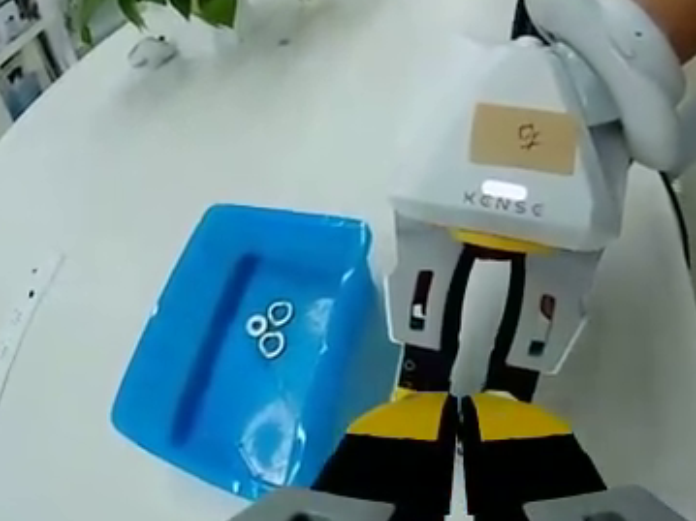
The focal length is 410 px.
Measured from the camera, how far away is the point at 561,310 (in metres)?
0.147

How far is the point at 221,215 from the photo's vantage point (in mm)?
276

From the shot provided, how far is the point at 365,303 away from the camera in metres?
0.263

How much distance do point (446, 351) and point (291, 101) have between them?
1.199ft

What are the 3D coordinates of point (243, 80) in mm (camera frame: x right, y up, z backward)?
(-152, 232, -503)

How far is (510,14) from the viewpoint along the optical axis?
0.519 meters

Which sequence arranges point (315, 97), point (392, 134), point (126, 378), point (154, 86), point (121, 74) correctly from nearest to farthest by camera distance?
point (126, 378) → point (392, 134) → point (315, 97) → point (154, 86) → point (121, 74)

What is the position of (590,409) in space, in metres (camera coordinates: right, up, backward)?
(0.133, -0.093, -0.196)

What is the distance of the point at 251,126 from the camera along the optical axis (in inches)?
16.77

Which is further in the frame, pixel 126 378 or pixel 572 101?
pixel 126 378

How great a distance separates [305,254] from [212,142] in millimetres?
225

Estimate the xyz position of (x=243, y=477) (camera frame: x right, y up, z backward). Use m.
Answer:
(-0.062, -0.115, -0.192)

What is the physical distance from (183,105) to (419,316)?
470 mm

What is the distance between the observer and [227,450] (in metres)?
0.227

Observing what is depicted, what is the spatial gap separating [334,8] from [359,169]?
449 mm

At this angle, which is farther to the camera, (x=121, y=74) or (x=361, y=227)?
(x=121, y=74)

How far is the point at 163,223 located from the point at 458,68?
335 millimetres

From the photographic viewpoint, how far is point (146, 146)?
0.453 meters

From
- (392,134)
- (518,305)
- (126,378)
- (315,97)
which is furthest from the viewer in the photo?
(315,97)

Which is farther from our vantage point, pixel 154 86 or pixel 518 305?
pixel 154 86

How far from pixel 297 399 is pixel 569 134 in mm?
212

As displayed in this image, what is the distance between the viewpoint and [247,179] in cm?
37.4

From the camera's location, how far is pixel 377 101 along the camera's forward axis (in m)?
0.413
